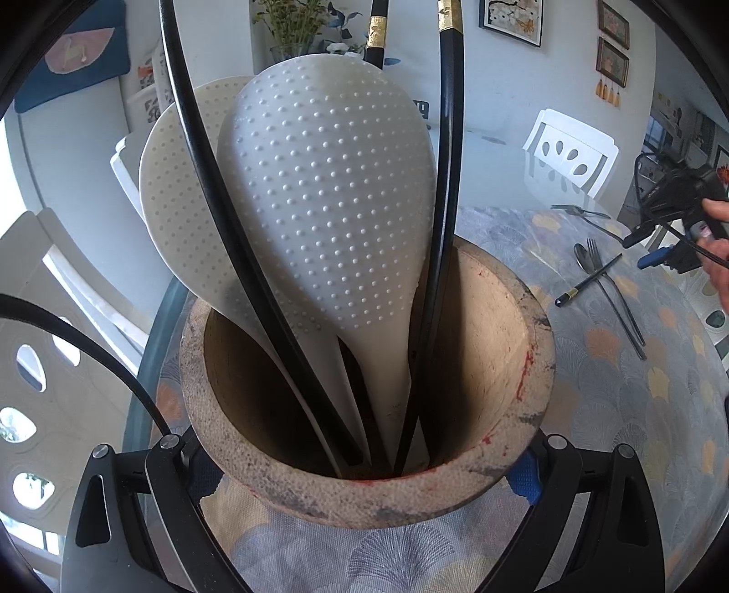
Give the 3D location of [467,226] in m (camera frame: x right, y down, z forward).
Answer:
(0.128, -0.093, 0.309)

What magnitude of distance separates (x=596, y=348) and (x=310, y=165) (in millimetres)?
277

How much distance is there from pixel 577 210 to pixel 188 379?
0.59 meters

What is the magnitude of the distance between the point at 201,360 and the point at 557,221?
0.46 meters

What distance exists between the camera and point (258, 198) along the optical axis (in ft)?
0.20

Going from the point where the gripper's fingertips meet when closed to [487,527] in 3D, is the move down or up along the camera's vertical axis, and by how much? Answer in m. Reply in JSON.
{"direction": "down", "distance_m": 0.094}

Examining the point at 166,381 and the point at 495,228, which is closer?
the point at 166,381

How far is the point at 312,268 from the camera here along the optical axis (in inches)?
2.73

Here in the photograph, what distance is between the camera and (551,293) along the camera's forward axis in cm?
23.8

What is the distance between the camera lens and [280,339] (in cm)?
7.6

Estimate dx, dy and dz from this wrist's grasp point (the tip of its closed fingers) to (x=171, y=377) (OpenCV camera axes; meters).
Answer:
(-0.146, 0.021, 0.043)

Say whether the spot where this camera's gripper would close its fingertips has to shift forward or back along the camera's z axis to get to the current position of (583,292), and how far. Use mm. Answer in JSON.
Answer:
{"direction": "forward", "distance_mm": 110}

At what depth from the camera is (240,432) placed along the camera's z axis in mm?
50

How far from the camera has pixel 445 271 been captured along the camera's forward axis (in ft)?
0.27

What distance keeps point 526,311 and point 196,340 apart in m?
0.09

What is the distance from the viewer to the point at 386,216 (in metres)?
0.07

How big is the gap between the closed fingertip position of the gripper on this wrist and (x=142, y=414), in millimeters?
172

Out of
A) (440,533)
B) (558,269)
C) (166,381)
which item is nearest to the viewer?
(440,533)

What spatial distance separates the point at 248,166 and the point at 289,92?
0.02 metres

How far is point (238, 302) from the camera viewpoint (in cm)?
7.2

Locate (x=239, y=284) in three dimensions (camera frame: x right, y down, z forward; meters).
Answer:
(-0.033, -0.005, 0.071)

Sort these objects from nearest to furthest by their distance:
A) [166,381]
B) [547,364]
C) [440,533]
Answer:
[547,364] → [440,533] → [166,381]

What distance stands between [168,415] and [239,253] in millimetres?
167

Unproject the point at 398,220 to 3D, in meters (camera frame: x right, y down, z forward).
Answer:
(0.010, -0.021, 0.068)

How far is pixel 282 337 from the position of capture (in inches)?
3.00

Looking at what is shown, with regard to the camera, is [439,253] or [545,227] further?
[545,227]

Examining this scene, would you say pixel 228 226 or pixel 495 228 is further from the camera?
pixel 495 228
